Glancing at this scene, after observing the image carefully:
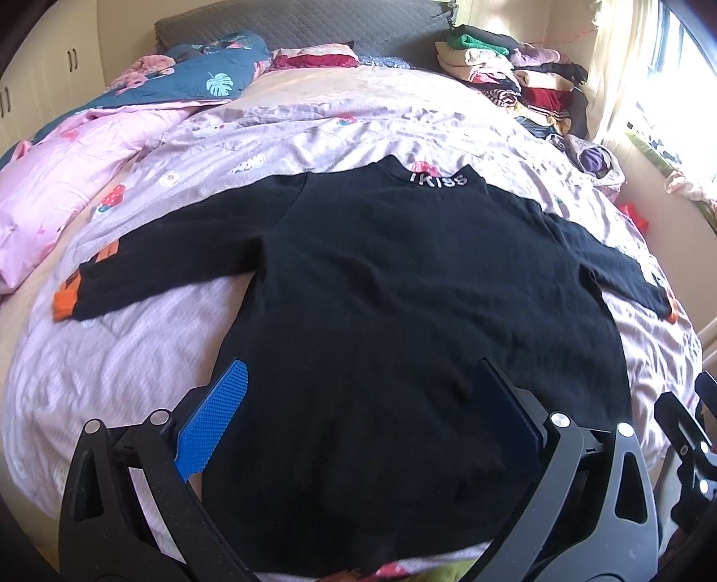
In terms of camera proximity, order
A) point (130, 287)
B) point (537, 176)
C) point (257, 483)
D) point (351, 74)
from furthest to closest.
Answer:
1. point (351, 74)
2. point (537, 176)
3. point (130, 287)
4. point (257, 483)

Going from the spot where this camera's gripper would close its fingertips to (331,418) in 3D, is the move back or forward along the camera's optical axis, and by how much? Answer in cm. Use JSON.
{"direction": "forward", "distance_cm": 4.4}

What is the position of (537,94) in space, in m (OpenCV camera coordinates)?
(1.101, -1.167, 1.109)

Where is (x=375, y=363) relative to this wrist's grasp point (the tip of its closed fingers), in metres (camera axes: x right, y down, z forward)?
(0.014, 0.024, 0.072)

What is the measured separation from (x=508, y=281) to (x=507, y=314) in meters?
0.049

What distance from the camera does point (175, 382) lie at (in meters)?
0.181

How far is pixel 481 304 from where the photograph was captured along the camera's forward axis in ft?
0.803

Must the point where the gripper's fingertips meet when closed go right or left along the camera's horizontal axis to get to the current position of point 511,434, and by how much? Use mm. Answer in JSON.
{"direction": "right", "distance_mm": 49}

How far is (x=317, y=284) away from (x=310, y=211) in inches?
4.04

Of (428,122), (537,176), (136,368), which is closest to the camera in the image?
(136,368)

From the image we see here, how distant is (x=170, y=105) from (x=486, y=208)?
34.49 inches

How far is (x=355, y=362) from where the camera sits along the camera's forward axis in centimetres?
20.1

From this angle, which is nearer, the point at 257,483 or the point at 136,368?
the point at 257,483

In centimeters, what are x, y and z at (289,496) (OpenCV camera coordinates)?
(-4.5, 14.0, 13.9)

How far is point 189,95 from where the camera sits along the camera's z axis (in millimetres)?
584

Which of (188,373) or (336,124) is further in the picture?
(336,124)

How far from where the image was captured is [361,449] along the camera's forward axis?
0.533ft

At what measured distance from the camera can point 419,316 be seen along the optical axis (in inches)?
9.15

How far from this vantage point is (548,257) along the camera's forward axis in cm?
29.5

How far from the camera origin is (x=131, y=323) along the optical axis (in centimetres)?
20.7

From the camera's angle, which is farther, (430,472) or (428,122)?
(428,122)

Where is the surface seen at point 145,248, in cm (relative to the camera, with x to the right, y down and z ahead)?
(-25.9, -4.5, 26.2)

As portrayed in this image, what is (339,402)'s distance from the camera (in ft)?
0.595

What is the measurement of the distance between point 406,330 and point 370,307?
0.037 m

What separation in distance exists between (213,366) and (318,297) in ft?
0.357

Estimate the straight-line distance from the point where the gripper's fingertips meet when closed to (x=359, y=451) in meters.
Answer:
0.083

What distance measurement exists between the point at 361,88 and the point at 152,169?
78.6 cm
